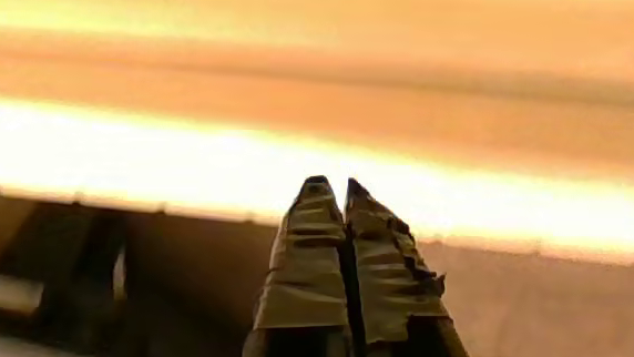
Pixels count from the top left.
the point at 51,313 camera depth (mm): 468
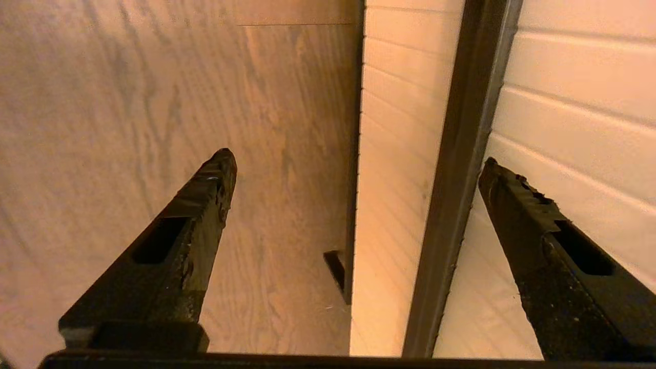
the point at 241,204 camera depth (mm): 436
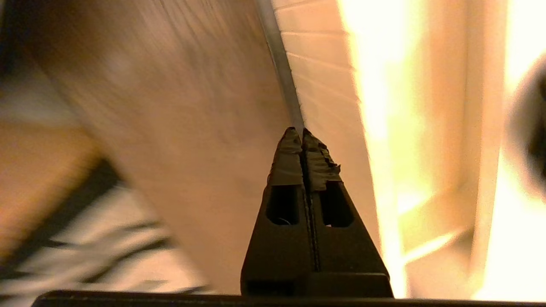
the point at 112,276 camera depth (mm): 658
